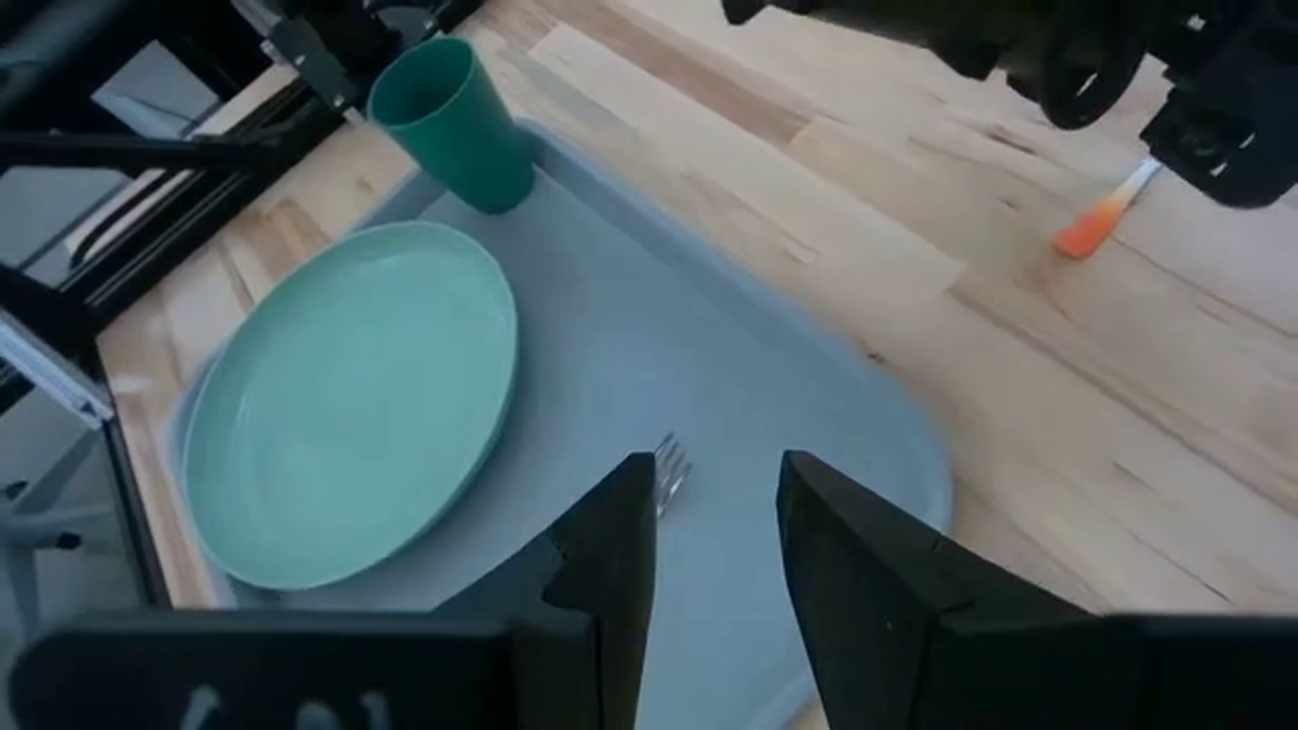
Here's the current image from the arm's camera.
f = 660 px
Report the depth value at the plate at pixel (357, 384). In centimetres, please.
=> 45.7 centimetres.
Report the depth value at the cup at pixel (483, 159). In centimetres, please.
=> 44.1 centimetres.
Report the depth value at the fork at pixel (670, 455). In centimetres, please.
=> 36.0 centimetres.
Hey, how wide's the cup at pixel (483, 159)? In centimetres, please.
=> 6.8 centimetres.
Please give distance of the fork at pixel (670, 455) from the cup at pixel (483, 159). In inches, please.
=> 9.4 inches.
